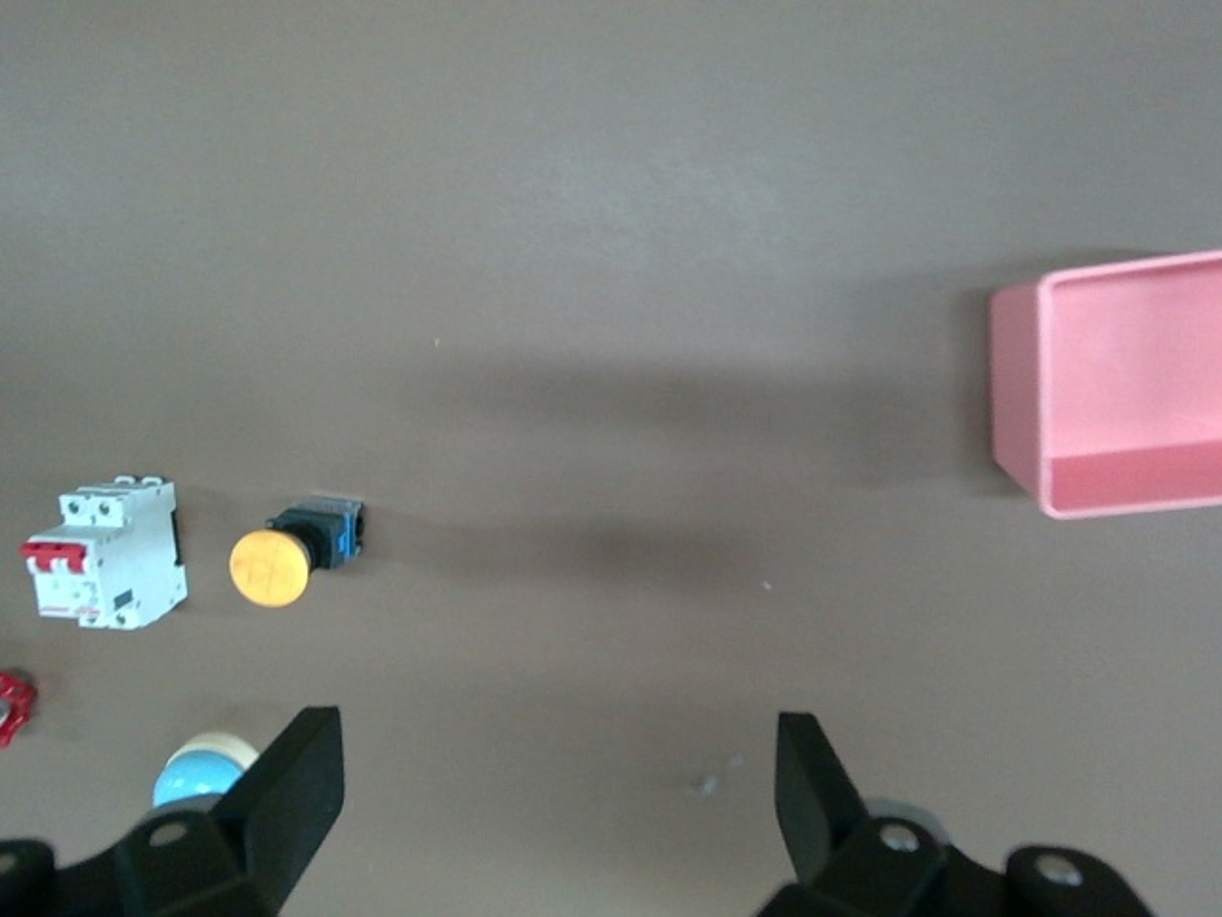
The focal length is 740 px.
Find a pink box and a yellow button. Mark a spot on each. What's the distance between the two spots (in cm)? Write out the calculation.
Pink box: pixel (1110, 348), depth ≈ 37.7 cm
Yellow button: pixel (270, 562), depth ≈ 35.8 cm
Difference in the image plane ≈ 43.6 cm
Depth difference = 37.7 - 35.8 = 1.9 cm
Straight-line distance = sqrt(difference in the image plane^2 + depth difference^2) = sqrt(43.6^2 + 1.9^2) = 43.6 cm
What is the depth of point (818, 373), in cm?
39.3
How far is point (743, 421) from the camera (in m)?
0.402
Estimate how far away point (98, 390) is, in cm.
42.6
